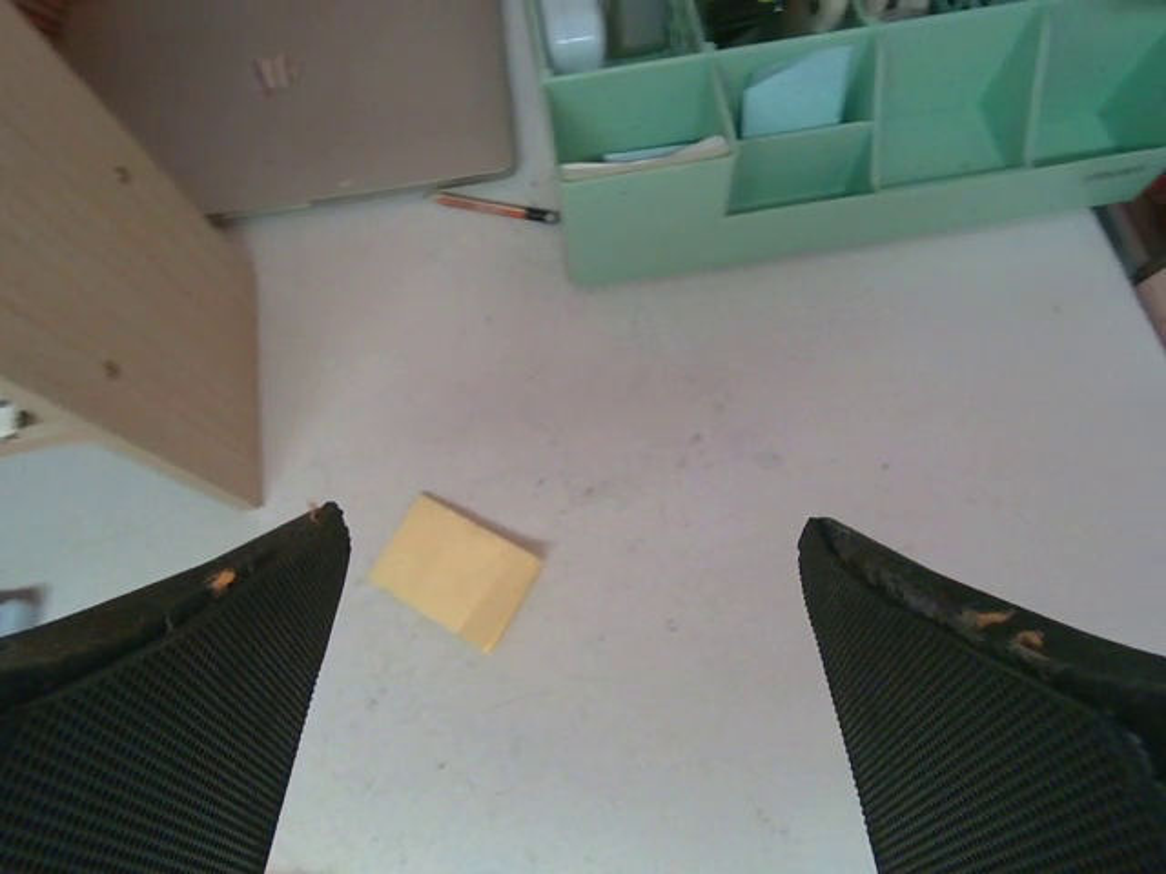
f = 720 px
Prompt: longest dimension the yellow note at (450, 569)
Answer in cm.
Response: About 7.4 cm.

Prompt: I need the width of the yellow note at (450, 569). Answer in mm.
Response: About 50 mm.

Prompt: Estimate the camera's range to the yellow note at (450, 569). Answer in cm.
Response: About 35.8 cm.

